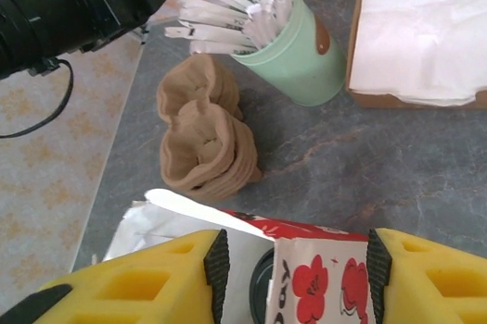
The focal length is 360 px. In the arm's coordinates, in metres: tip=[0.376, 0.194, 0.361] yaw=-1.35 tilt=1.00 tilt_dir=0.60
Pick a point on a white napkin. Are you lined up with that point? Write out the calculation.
White napkin: pixel (452, 24)
Where the gripper would land if it went straight down: (466, 269)
Gap right in the image ~ 0.040 m, after correcting for the viewing angle (in raw pixels, the point is left of the landing spot)
Gap up in the image ~ 0.259 m
Image right, in the arm's axes = (cos(yaw), sin(yaw)) = (cos(-1.35), sin(-1.35)) = (0.219, -0.976)
Image up, in the arm's axes = (-sin(yaw), cos(yaw)) = (0.976, 0.219)
Move = gap right * image right + gap up * image up = 0.040 * (0.219, -0.976) + 0.259 * (0.976, 0.219) = (0.262, 0.018) m
Goal = tip + move = (0.376, 0.194) + (0.262, 0.018) = (0.638, 0.212) m
Distance to move = sqrt(0.262**2 + 0.018**2) = 0.263 m
Lined up (within 0.02 m)? 0.263 >= 0.02, so no
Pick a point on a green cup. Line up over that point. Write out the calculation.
Green cup: pixel (288, 63)
Where the gripper would land if it went straight down: (466, 269)
Gap right in the image ~ -0.137 m
Gap up in the image ~ 0.221 m
Image right, in the arm's axes = (cos(yaw), sin(yaw)) = (cos(-1.35), sin(-1.35)) = (0.219, -0.976)
Image up, in the arm's axes = (-sin(yaw), cos(yaw)) = (0.976, 0.219)
Move = gap right * image right + gap up * image up = -0.137 * (0.219, -0.976) + 0.221 * (0.976, 0.219) = (0.186, 0.182) m
Goal = tip + move = (0.376, 0.194) + (0.186, 0.182) = (0.562, 0.376) m
Distance to move = sqrt(0.186**2 + 0.182**2) = 0.260 m
Lined up to begin with (within 0.02 m)? 0.260 >= 0.02, so no
